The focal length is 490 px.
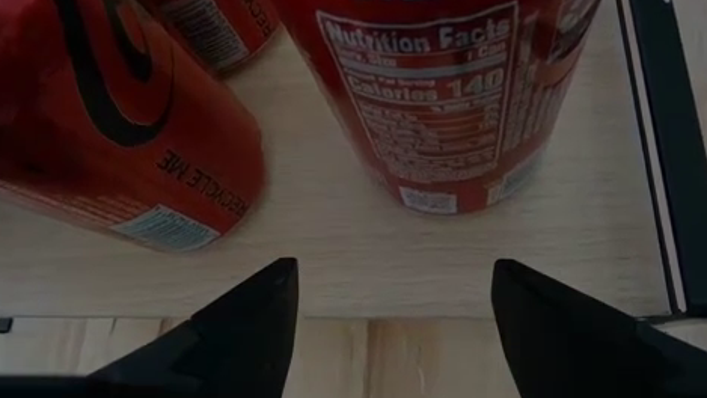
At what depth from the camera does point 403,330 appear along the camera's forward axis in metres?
0.30

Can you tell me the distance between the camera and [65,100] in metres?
0.09

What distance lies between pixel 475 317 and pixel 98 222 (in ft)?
0.38

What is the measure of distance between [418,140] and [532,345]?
47 millimetres

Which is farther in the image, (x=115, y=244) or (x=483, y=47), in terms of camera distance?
(x=115, y=244)

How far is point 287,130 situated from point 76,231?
0.10 m

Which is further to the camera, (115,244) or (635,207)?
(115,244)

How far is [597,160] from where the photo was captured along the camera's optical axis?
0.542 feet

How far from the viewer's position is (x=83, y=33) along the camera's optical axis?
9.2 cm

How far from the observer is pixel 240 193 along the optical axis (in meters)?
0.17

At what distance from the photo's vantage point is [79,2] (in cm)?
9.1

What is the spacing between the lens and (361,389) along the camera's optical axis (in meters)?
0.30

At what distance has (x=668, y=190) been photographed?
0.414 feet

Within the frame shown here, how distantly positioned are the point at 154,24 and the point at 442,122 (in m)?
0.08

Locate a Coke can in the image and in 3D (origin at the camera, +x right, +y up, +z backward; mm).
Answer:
(456, 59), at (16, 22, -78)

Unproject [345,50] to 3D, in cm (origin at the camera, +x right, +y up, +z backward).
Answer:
(-0.1, 2.5, -8.1)

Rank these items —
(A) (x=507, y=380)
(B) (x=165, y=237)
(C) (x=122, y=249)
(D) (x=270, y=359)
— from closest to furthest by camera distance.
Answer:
1. (D) (x=270, y=359)
2. (B) (x=165, y=237)
3. (C) (x=122, y=249)
4. (A) (x=507, y=380)

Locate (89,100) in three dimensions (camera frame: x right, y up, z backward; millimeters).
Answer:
(-54, 20, -99)
